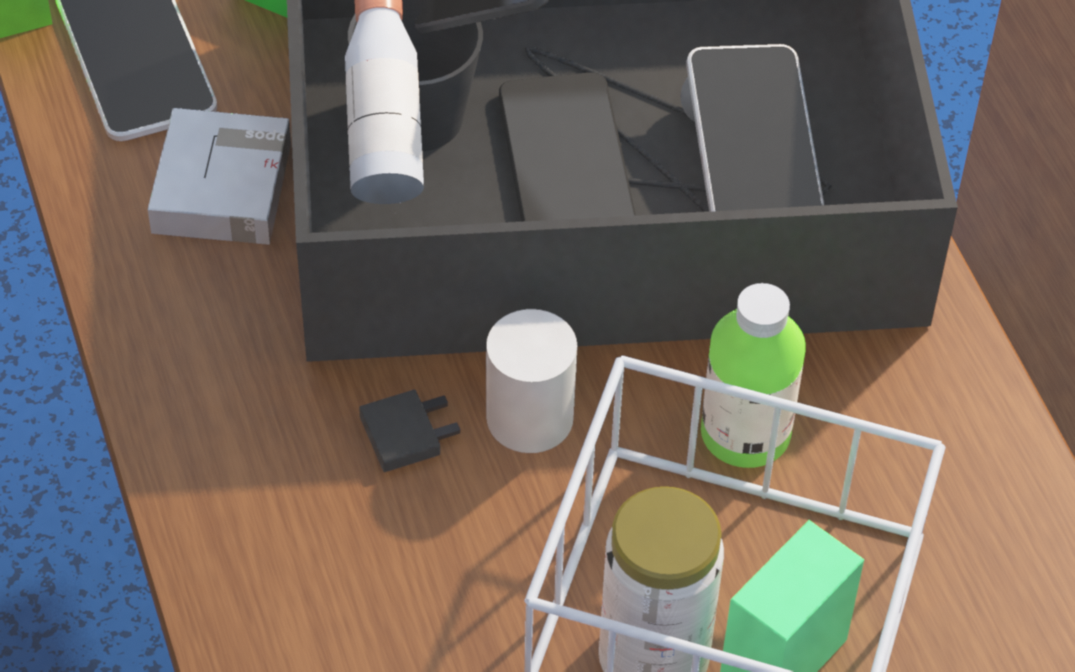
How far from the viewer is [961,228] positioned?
262.4 cm

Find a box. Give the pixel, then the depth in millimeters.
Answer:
(220, 176), 1760 millimeters

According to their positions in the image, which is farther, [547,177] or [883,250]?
[547,177]

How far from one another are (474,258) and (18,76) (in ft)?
1.326

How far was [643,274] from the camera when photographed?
65.27 inches

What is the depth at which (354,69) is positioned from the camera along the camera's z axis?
5.552 feet

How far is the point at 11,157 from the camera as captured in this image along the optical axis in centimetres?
276.3

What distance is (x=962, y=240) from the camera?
8.627 ft

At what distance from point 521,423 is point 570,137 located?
0.805 feet

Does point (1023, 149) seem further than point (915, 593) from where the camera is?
Yes

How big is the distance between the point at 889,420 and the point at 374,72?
1.277 feet

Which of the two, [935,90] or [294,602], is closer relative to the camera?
[294,602]

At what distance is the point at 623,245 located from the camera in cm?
163.4

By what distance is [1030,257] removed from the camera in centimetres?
247.6

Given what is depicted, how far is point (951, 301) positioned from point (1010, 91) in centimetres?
72.7

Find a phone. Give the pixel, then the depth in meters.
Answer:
(752, 128), 1.769 meters

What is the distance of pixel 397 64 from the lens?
1.689 meters

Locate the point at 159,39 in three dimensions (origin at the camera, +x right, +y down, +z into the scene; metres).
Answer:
(-0.260, -0.204, 1.856)

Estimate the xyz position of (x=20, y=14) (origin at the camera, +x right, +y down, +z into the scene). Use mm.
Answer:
(-356, -221, 1855)
